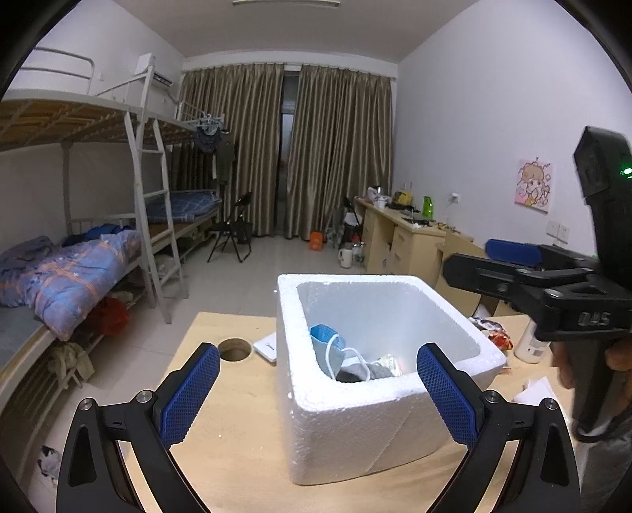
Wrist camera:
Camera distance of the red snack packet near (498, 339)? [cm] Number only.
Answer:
38
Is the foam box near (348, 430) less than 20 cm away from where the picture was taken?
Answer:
Yes.
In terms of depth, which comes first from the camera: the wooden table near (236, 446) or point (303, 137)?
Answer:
wooden table near (236, 446)
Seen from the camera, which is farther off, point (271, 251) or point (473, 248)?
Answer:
point (271, 251)
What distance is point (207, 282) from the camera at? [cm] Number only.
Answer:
210
